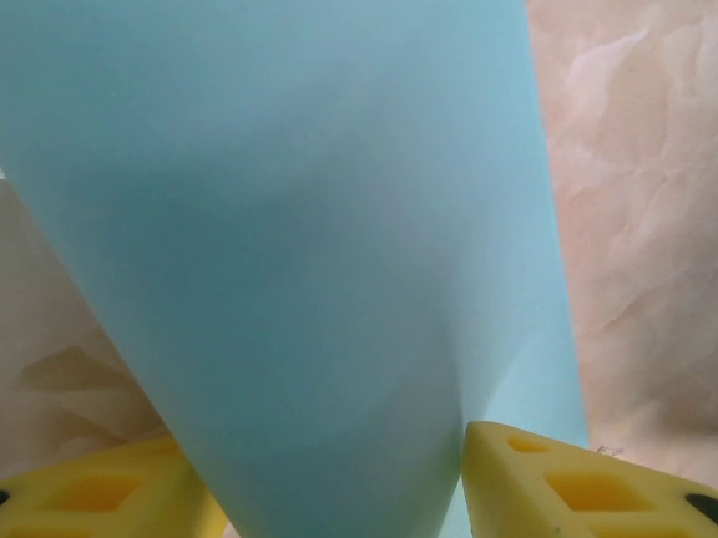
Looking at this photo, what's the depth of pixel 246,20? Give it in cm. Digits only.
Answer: 6.3
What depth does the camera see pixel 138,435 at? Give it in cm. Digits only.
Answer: 8.2
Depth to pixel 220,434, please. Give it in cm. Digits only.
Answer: 7.0
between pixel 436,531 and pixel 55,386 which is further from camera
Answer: pixel 436,531
